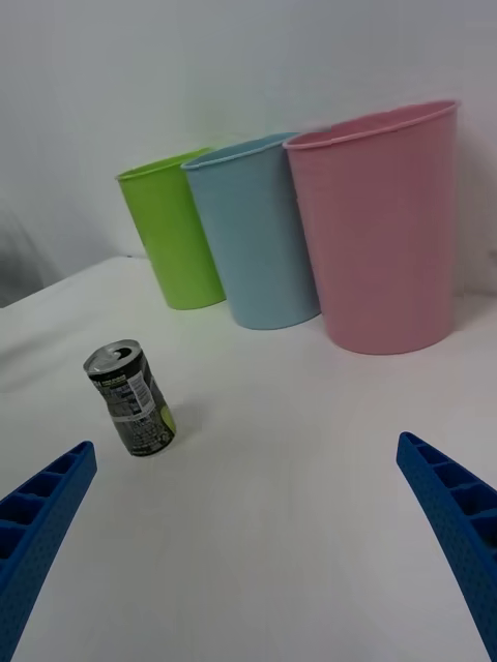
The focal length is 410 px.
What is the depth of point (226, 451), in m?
0.368
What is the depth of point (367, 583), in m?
0.241
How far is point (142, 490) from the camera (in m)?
0.352
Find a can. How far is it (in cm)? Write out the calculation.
Location: (129, 397)
Edges: (105, 346), (162, 450)
Span in pixels = √((162 − 105)² + (450 − 346)²) = 119 px
True span ≈ 11.3 cm
Depth = focal length × true span ÷ span in pixels = 410 × 11.3 ÷ 119 = 38.9 cm
